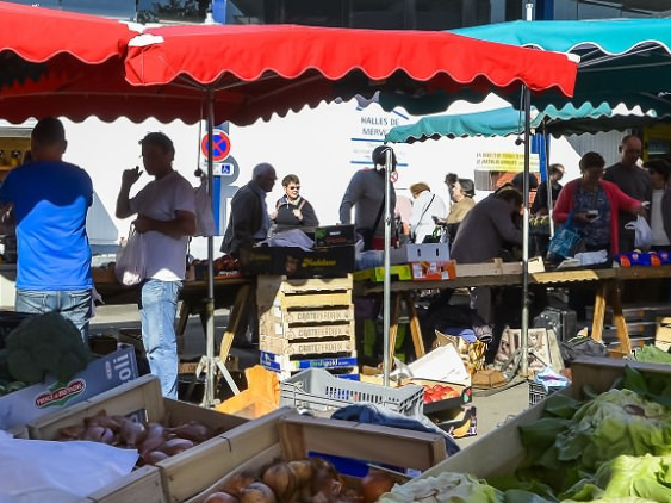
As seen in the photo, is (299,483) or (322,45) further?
(322,45)

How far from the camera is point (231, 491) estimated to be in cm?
321

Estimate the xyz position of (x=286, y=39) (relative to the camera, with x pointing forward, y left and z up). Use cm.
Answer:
(621, 29, 116)

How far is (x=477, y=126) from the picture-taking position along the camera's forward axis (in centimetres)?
1664

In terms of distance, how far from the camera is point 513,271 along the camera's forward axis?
9.41 m

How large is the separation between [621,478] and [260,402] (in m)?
2.16

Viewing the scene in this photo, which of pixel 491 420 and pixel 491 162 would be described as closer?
pixel 491 420

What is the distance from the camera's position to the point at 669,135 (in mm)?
24278

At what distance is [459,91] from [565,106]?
277 inches

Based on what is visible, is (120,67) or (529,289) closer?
(120,67)

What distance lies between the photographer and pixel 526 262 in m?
8.62

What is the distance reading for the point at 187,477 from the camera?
10.5 feet

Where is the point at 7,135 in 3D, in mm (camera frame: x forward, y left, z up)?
(17921, 5380, 1903)

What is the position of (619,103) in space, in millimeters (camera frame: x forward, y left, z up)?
(14252, -3268, 1780)

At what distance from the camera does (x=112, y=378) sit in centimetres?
407

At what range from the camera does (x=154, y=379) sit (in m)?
4.12

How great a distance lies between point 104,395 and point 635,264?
7199mm

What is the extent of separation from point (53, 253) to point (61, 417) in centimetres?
294

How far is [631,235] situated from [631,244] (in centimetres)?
11

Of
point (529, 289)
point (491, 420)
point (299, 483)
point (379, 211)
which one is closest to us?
point (299, 483)

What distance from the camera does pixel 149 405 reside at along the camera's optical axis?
4.05 m

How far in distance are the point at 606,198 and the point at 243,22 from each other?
11849 millimetres

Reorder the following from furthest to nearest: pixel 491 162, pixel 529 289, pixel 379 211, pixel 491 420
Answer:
pixel 491 162, pixel 379 211, pixel 529 289, pixel 491 420
